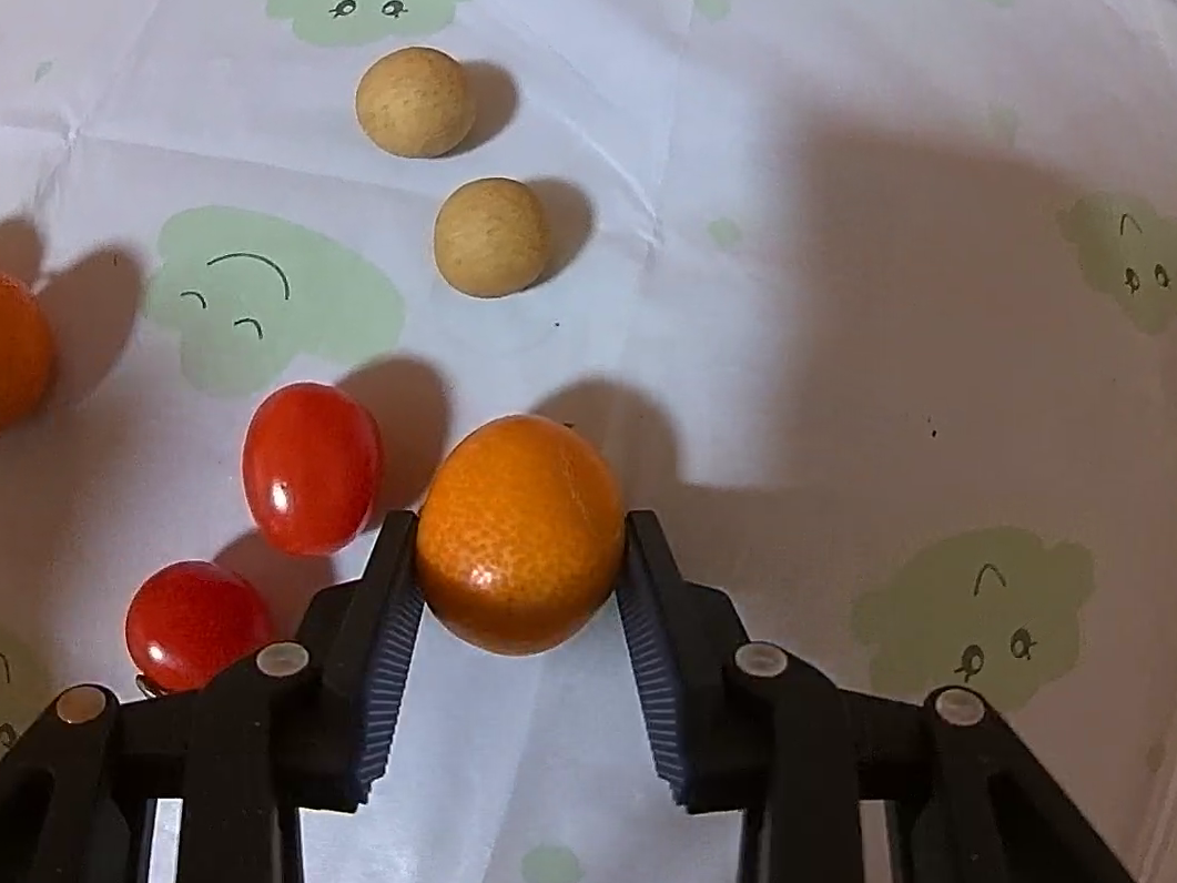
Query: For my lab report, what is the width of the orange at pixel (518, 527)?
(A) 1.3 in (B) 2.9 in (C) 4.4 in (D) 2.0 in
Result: (A)
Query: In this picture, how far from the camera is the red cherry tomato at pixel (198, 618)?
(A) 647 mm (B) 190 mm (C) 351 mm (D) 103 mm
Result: (D)
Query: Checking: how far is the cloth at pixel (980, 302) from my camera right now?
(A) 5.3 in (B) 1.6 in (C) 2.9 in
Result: (A)
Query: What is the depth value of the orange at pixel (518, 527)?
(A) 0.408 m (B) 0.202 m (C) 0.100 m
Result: (C)
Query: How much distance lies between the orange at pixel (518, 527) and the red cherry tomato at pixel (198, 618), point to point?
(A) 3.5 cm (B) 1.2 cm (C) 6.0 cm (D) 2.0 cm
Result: (C)
